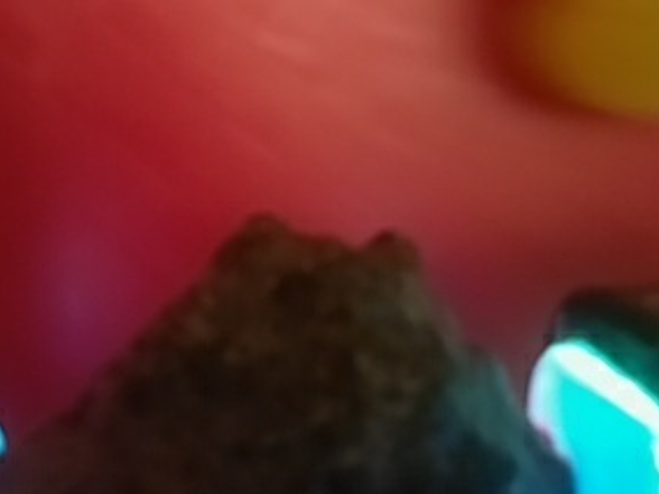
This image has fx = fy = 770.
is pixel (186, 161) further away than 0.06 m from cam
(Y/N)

Y

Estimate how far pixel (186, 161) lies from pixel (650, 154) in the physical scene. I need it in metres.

0.058

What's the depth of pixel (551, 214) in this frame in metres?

0.097

